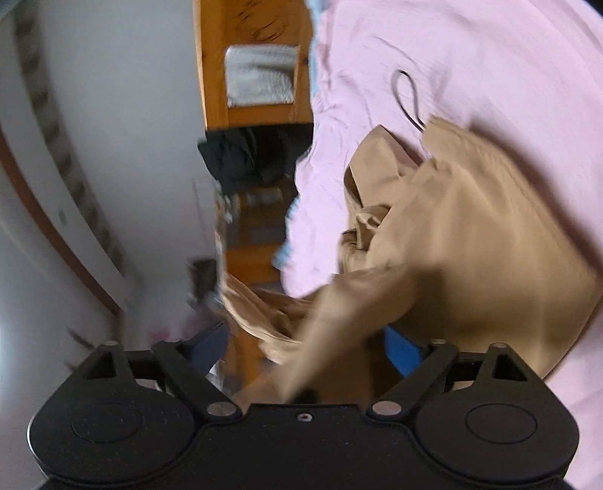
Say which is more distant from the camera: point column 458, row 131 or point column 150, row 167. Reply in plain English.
Point column 150, row 167, by depth.

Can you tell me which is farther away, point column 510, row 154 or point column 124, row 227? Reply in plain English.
Point column 124, row 227 is deeper.

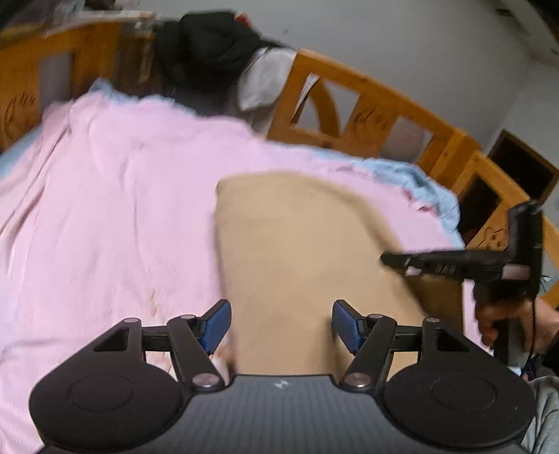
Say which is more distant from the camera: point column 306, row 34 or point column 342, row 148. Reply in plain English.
Point column 306, row 34, by depth.

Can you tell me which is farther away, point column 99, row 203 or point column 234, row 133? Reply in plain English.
Point column 234, row 133 is deeper.

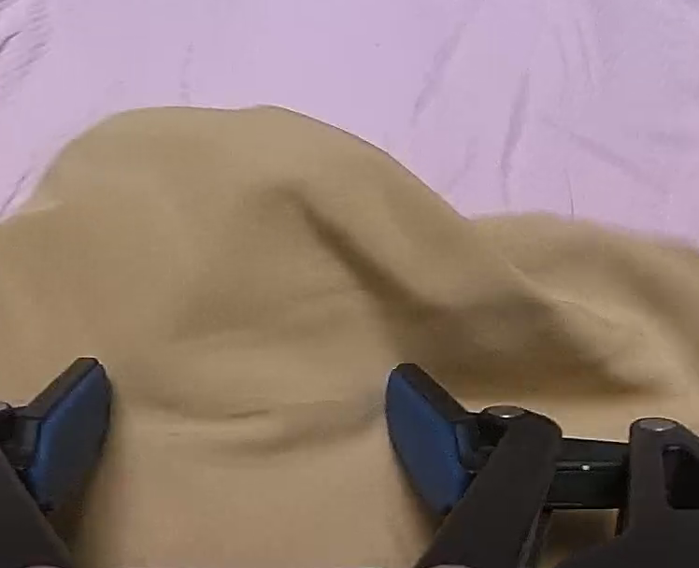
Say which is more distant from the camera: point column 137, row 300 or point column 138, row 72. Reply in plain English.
Point column 138, row 72, by depth.

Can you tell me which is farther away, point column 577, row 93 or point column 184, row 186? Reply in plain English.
Point column 577, row 93 is deeper.

